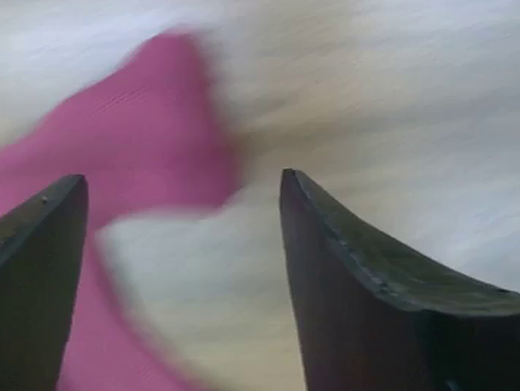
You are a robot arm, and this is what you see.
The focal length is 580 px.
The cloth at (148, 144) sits 3.2 in from the gripper's fingertips.
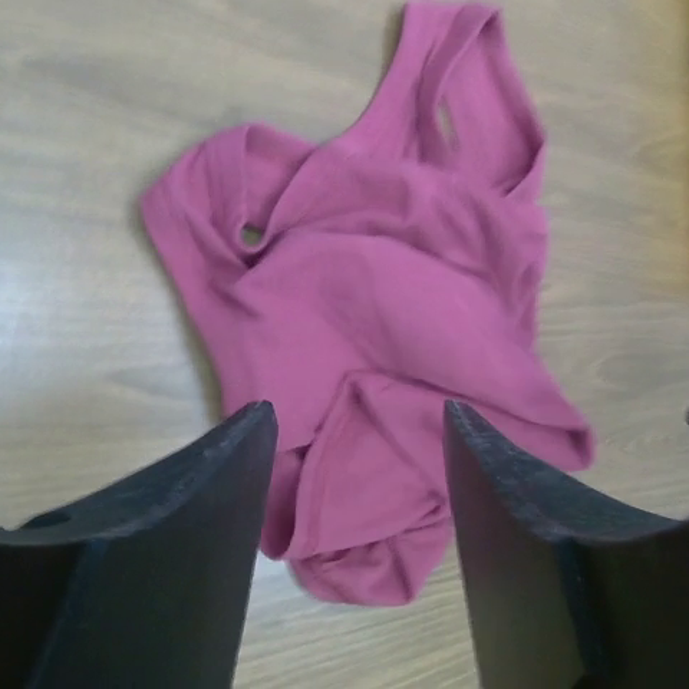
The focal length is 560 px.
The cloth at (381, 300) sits 6.8 in from the gripper's fingertips.
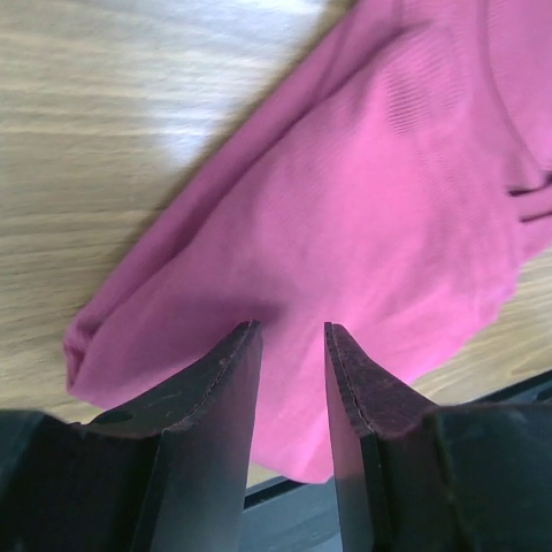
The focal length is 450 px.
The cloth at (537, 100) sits 6.2 in from the gripper's fingertips.
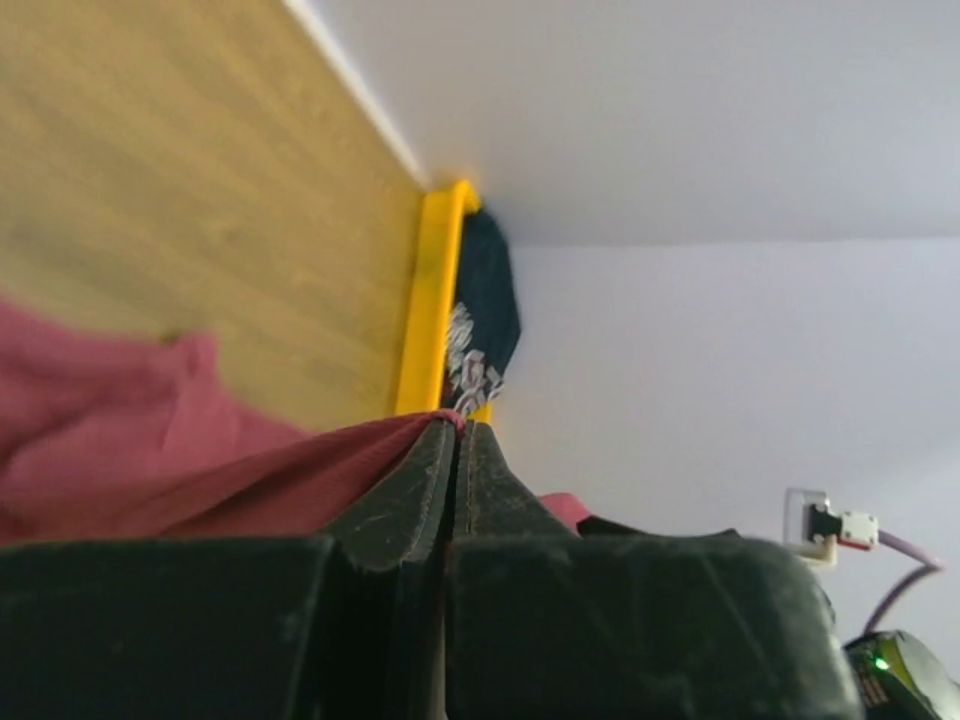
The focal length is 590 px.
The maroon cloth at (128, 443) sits 12.0 in from the gripper's fingertips.
